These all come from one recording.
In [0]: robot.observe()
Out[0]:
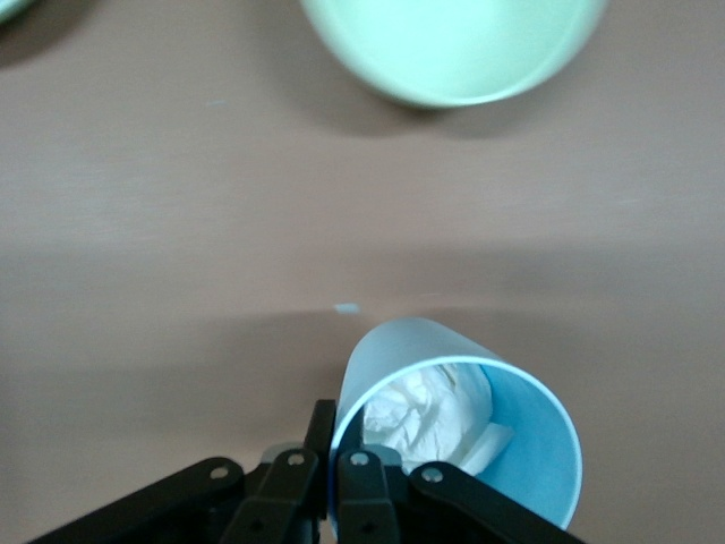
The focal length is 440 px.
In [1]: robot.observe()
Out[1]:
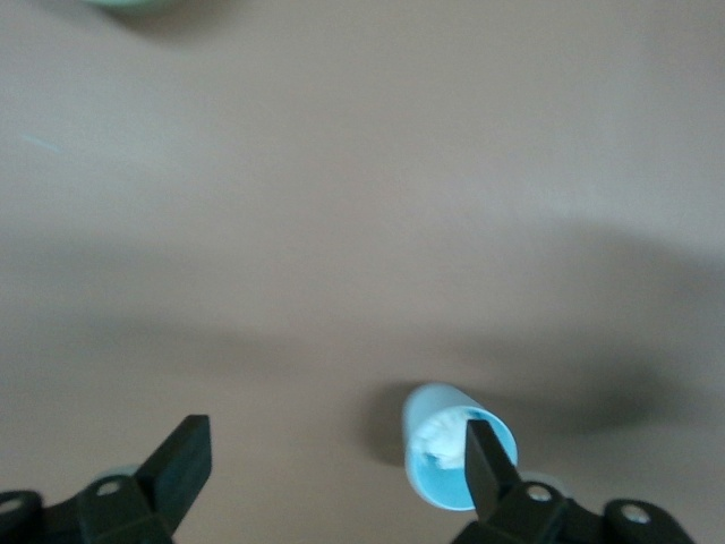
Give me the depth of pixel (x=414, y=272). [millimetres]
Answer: Pixel (x=414, y=272) sits about 374 millimetres away.
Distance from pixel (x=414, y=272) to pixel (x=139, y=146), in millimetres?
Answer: 246 millimetres
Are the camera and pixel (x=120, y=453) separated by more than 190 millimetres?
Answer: yes
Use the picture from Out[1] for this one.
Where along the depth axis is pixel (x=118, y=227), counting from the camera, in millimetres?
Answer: Pixel (x=118, y=227) sits about 355 millimetres away.
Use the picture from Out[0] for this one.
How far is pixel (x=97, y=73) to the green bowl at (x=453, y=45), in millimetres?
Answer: That's roughly 190 millimetres.
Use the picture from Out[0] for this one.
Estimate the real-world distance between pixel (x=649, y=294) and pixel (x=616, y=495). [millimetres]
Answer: It's about 135 millimetres.
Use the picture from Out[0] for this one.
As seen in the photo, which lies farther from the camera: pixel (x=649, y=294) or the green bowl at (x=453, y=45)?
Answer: Pixel (x=649, y=294).
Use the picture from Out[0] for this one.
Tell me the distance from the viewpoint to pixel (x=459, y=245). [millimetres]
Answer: Estimated at 260 millimetres.
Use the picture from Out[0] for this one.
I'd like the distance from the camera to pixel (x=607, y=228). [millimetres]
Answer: That's 269 millimetres.
